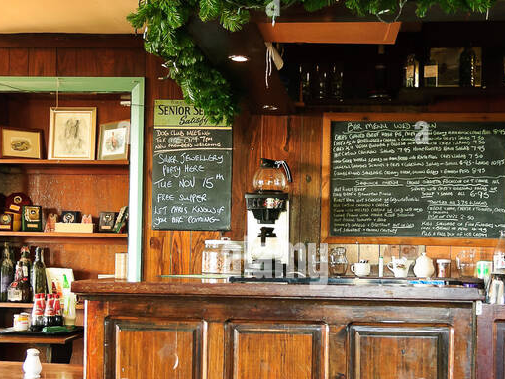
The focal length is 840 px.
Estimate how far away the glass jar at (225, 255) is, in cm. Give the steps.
Opposite edges: (201, 258), (243, 258)
Physical span ~ 26.9 cm
Span in pixels = 243 - 201 = 42 px
Distance from the camera = focal length * physical span / span in pixels = 840 * 26.9 / 42 = 538.0 cm
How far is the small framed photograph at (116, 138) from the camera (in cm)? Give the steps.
Opposite edges: (116, 121), (116, 160)
Physical span ~ 27.6 cm
Span in pixels = 160 - 121 = 39 px
Distance from the camera = focal length * physical span / span in pixels = 840 * 27.6 / 39 = 594.5 cm
